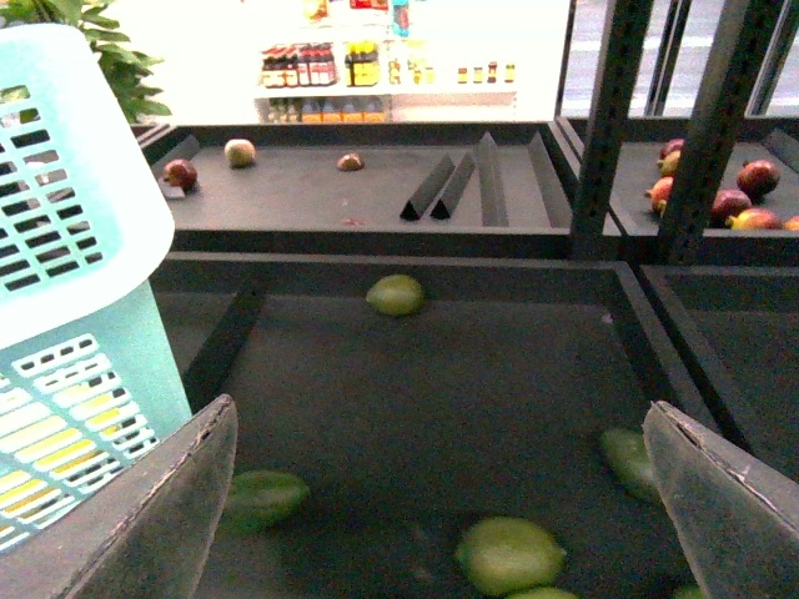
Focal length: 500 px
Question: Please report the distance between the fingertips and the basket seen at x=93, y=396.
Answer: 21 centimetres.

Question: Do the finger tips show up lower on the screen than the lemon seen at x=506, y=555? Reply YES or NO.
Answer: NO.

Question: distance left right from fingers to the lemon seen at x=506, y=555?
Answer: Right by 8 centimetres.

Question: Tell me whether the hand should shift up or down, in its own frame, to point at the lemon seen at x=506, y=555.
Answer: Down.

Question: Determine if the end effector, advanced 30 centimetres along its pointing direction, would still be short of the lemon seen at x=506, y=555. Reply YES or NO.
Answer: NO.

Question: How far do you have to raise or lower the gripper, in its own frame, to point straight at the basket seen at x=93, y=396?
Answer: Down by 9 centimetres.

